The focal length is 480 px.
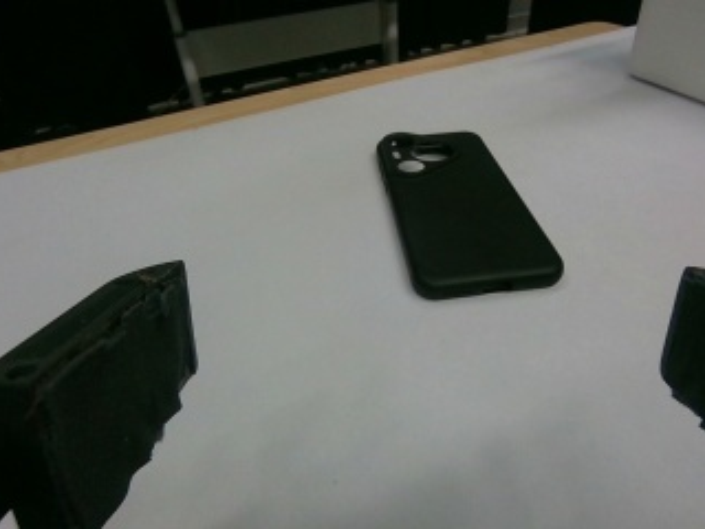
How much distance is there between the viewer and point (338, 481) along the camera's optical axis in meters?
0.17

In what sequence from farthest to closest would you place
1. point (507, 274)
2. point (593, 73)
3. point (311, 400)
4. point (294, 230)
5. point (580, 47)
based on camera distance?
point (580, 47), point (593, 73), point (294, 230), point (507, 274), point (311, 400)

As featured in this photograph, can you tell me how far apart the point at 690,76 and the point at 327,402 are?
0.41m

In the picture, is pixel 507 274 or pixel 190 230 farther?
pixel 190 230

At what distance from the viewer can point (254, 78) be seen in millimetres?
1813

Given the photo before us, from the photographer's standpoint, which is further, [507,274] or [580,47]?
[580,47]

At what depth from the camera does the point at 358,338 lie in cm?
21.8

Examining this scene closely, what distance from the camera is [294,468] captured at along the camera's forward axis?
0.17 m

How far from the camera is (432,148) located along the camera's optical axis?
33.9 cm

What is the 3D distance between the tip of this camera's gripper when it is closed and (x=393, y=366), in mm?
98

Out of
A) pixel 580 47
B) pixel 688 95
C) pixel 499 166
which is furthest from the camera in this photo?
pixel 580 47

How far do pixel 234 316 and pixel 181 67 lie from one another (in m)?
1.62

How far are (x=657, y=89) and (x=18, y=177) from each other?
20.78 inches

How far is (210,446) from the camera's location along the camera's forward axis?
0.598ft

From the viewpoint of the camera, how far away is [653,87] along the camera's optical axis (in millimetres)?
421

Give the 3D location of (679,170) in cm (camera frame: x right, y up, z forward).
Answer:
(22.1, 6.3, 30.8)

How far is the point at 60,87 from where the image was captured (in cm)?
165.5

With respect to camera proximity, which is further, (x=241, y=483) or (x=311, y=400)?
(x=311, y=400)

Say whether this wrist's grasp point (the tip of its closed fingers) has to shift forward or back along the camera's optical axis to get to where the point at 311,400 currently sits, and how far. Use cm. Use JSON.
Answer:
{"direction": "forward", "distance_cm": 8.2}

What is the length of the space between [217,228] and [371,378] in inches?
5.74

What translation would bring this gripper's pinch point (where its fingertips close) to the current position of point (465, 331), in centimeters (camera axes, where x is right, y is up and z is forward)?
(3.5, -2.3, 10.3)

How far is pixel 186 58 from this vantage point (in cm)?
157.4

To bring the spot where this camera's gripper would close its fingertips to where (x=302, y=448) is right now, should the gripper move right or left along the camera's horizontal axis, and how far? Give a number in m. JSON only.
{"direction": "left", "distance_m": 0.035}

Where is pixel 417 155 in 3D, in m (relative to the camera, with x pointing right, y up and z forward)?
(0.047, 0.078, 0.339)

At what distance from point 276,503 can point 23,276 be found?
0.654ft

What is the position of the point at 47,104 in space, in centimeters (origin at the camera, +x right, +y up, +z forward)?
(-106.3, 55.8, 173.2)

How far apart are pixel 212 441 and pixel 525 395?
12.3 cm
